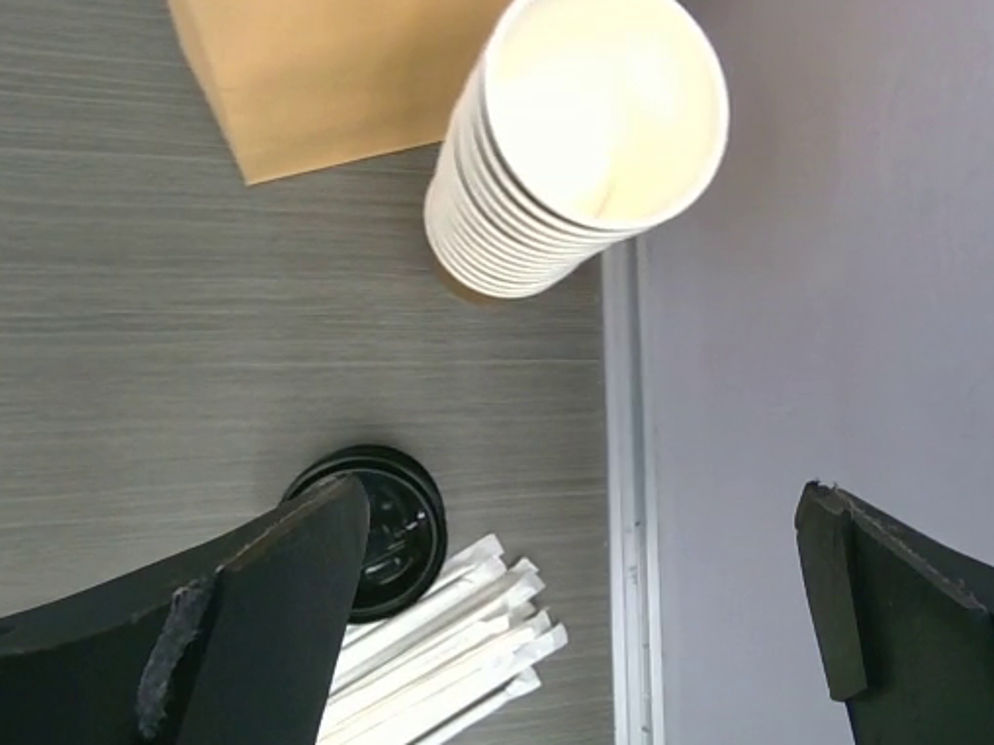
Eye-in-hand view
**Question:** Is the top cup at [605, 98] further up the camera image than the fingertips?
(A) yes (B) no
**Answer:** A

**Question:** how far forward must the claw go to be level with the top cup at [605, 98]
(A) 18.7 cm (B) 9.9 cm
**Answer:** A

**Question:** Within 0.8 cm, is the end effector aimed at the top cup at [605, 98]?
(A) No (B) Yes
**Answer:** A

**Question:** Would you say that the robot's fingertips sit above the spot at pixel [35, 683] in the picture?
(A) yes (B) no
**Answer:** A

